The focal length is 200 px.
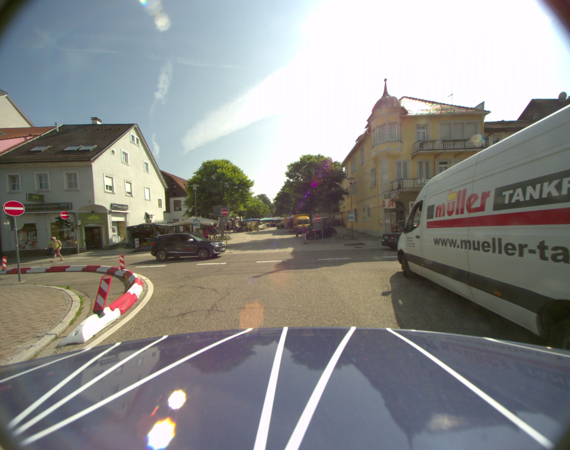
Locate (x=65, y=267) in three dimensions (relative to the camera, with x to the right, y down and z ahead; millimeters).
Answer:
(-13059, 2392, 11826)

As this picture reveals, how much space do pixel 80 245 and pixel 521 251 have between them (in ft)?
80.1

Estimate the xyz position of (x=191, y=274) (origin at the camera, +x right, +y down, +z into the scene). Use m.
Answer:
(-3.90, 1.93, 8.23)

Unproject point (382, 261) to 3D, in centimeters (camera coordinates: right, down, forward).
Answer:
(414, 146, 858)

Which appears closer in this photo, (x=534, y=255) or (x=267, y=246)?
(x=534, y=255)

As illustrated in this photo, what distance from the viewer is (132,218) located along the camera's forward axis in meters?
21.1

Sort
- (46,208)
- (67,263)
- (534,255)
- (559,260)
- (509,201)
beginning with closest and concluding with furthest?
(559,260) < (534,255) < (509,201) < (67,263) < (46,208)

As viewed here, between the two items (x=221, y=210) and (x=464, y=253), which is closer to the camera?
(x=464, y=253)

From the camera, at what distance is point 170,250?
11390 mm

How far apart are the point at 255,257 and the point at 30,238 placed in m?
20.6

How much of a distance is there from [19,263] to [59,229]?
3.68 meters

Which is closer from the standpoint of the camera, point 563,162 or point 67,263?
point 563,162

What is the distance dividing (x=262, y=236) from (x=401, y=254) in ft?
78.9

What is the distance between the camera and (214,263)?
10.5 metres

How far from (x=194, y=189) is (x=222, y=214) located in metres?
3.89

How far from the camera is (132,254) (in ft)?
52.3

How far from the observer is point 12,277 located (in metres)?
9.58

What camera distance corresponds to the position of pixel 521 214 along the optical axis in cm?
214

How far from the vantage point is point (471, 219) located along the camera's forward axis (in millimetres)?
2891

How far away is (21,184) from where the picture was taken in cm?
1631

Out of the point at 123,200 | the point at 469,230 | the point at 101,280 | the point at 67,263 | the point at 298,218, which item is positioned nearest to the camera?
the point at 469,230

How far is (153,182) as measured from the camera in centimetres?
2534

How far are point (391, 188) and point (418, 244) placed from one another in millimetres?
14374
